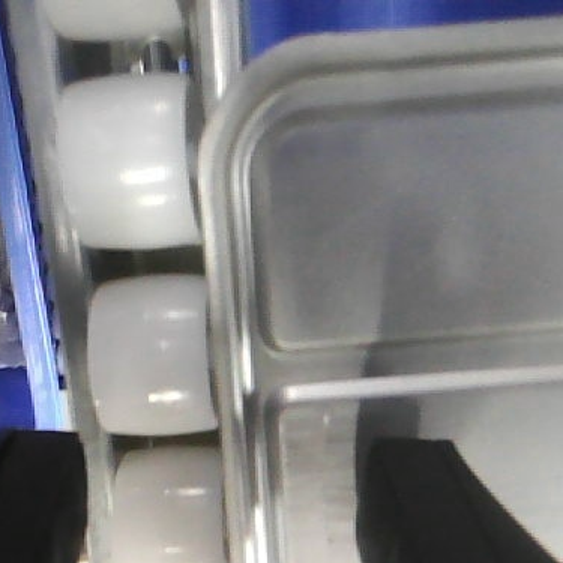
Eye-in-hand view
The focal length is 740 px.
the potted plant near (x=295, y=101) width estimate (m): not visible
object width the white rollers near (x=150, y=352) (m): 0.02
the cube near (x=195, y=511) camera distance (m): not found
